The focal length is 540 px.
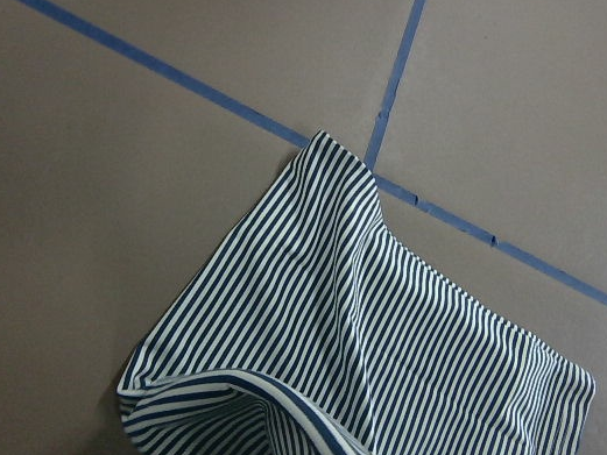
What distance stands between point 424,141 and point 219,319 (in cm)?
22.2

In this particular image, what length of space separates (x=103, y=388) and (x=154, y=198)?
0.119 m

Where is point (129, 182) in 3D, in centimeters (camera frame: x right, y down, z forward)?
(-11.2, -2.9, 35.4)

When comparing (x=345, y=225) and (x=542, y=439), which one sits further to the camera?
(x=542, y=439)

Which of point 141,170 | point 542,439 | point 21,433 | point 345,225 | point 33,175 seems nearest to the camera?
point 21,433

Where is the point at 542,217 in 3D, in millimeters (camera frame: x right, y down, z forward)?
(212, -9, 473)

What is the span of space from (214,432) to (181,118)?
20.5cm

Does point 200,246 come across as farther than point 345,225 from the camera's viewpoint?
No

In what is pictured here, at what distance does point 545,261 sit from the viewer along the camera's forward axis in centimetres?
46.4

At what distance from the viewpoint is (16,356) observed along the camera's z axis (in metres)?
0.312

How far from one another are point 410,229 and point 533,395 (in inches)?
6.39

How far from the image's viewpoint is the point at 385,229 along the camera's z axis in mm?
409

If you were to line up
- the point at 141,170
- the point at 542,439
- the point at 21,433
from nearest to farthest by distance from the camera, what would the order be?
the point at 21,433 → the point at 141,170 → the point at 542,439

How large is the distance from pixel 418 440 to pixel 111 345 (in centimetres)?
21.9

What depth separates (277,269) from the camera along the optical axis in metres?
0.373

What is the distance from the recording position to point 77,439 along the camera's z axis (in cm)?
31.4

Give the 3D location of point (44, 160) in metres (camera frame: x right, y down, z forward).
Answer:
(-0.159, -0.042, 0.338)

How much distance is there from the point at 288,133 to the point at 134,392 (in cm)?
20.4

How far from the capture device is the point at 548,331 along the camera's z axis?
0.450 meters

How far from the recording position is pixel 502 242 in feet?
1.483

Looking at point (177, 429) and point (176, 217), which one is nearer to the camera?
point (177, 429)

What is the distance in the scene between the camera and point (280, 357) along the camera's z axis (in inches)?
14.16

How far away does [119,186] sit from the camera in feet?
1.151
